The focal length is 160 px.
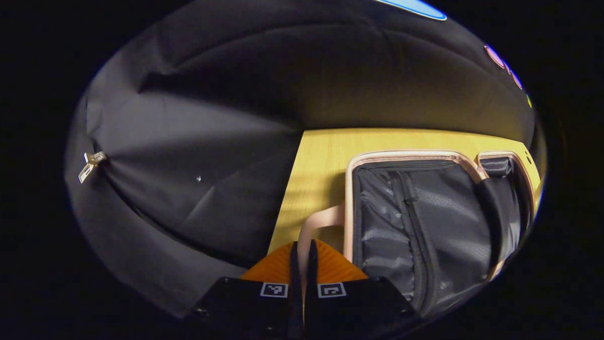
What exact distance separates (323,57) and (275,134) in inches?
8.94

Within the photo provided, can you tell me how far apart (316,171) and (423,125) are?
306 mm

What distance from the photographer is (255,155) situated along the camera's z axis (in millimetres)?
378

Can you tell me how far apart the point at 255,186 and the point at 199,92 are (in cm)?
28.2

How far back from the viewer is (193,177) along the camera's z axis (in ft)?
1.012

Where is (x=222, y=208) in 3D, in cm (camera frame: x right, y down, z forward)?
(-20.5, 11.0, 37.2)

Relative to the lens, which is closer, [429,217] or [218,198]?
[429,217]

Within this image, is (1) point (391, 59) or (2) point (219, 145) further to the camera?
(2) point (219, 145)

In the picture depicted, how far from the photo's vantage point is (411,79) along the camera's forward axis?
0.189m

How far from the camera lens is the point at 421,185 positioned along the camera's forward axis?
18.7 cm

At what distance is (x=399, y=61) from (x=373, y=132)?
0.212 metres

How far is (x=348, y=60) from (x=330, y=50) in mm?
34

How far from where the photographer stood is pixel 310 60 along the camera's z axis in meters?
0.188

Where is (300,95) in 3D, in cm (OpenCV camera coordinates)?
(-0.4, -15.3, 26.6)

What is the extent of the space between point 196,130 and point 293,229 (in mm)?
273

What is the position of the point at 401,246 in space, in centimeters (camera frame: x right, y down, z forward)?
(11.3, 9.9, 14.0)

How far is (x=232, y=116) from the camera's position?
28.4cm

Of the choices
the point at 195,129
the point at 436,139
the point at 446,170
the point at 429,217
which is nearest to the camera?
the point at 429,217

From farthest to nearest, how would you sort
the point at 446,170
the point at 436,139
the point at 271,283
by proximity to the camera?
the point at 436,139 > the point at 446,170 > the point at 271,283

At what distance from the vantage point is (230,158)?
1.135 feet

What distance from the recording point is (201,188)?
1.102ft

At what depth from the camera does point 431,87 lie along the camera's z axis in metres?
0.189

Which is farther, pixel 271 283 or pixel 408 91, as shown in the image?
pixel 408 91
